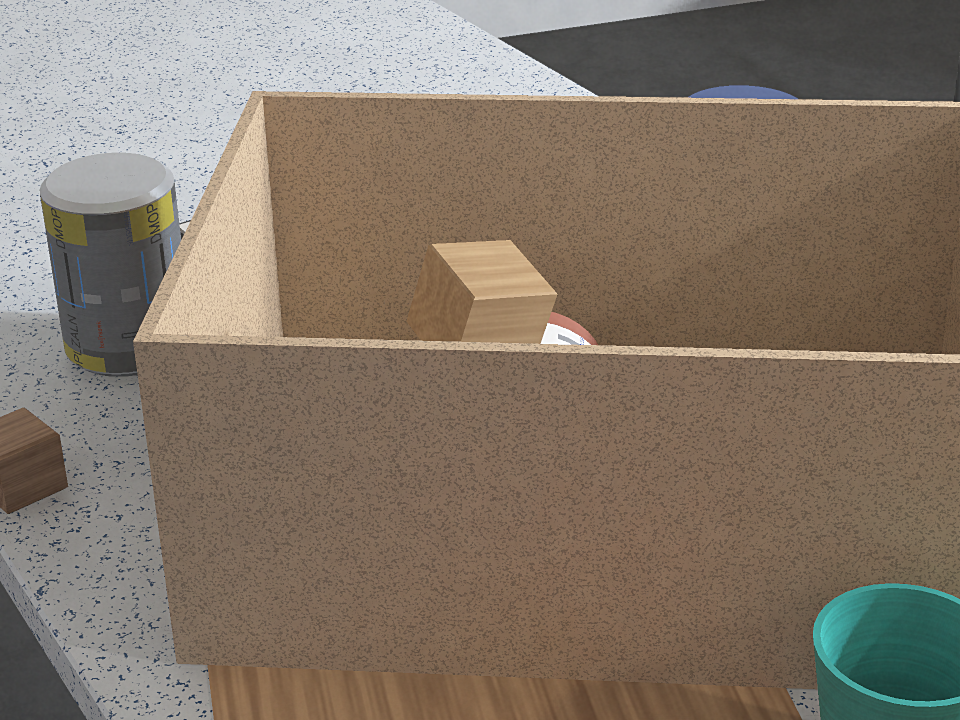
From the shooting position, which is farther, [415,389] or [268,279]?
[268,279]

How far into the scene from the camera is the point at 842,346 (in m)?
1.003

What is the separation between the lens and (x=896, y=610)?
0.747 m

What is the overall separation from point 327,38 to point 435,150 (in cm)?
56.0

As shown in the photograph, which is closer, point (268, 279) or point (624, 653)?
point (624, 653)

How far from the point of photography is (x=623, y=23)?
130.79 inches

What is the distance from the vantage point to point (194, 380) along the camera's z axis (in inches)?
29.33

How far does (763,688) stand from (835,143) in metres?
0.297

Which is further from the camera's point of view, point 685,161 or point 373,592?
point 685,161

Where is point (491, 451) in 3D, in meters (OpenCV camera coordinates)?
(0.005, 0.038, 0.751)

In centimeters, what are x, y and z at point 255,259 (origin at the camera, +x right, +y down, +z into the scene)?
(-11.7, -5.2, 94.6)

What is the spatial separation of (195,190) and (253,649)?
1.661 feet

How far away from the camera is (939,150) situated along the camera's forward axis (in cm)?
93.8

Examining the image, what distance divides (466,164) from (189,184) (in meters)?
0.353

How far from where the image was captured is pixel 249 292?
36.73 inches

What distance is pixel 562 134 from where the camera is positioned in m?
0.951

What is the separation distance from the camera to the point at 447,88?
4.580 ft

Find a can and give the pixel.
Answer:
(108, 252)
